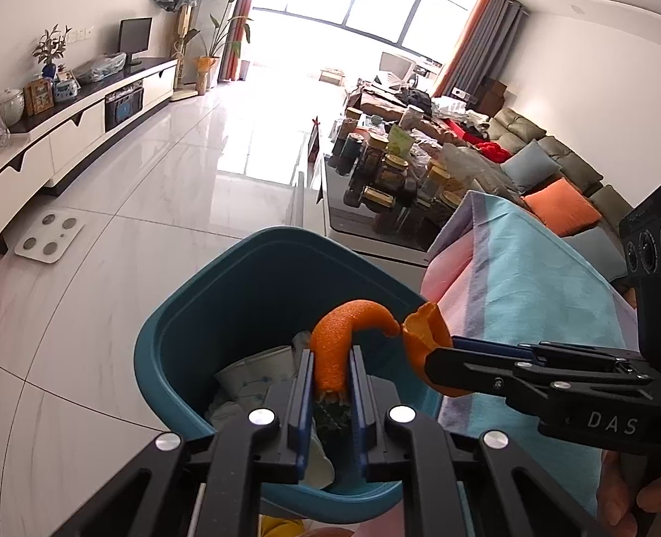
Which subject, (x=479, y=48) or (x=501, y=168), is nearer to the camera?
(x=501, y=168)

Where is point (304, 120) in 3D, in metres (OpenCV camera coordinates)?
(-0.226, -1.293, 2.458)

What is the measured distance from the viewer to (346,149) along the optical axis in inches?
41.49

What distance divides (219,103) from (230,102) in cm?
12.7

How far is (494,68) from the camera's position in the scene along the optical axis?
2643 millimetres

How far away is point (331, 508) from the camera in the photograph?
0.377 ft

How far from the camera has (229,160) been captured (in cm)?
164.7

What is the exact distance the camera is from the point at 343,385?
102mm

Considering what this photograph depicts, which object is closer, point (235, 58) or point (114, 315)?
point (114, 315)

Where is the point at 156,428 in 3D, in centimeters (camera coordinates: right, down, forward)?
(-44.2, 40.3, 60.8)

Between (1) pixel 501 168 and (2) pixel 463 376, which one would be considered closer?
(2) pixel 463 376

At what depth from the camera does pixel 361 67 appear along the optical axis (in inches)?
149.58

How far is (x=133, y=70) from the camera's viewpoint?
1402 mm

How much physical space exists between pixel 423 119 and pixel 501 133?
79.2 centimetres

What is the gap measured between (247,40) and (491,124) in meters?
2.579

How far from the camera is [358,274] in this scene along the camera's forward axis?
0.263 meters

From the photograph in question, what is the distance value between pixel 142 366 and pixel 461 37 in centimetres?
380.9

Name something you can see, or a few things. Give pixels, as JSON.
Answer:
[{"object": "blue trash bin", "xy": [186, 335]}]
